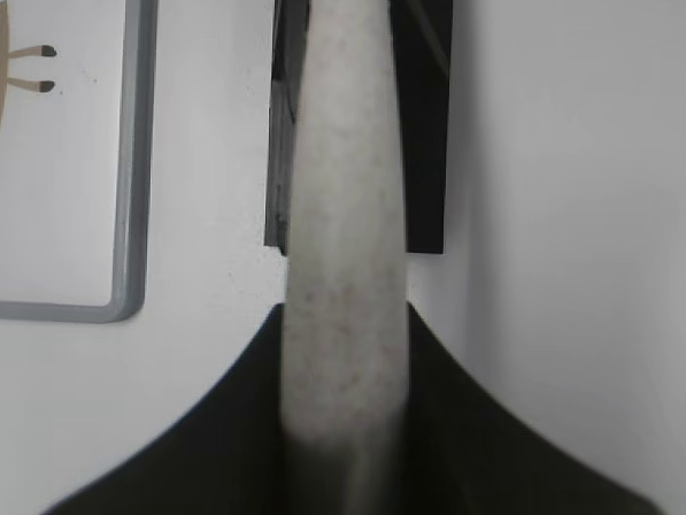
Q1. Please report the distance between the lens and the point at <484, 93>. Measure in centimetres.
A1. Roughly 23.8 centimetres from the viewpoint.

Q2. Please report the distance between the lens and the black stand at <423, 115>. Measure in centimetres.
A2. Roughly 23.6 centimetres from the viewpoint.

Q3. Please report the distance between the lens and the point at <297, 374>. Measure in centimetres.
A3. Roughly 8.9 centimetres from the viewpoint.

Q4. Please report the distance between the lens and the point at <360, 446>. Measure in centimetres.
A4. Roughly 8.5 centimetres from the viewpoint.

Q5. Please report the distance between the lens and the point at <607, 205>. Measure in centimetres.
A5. Roughly 23.5 centimetres from the viewpoint.

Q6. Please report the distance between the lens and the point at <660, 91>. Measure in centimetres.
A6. Roughly 23.1 centimetres from the viewpoint.

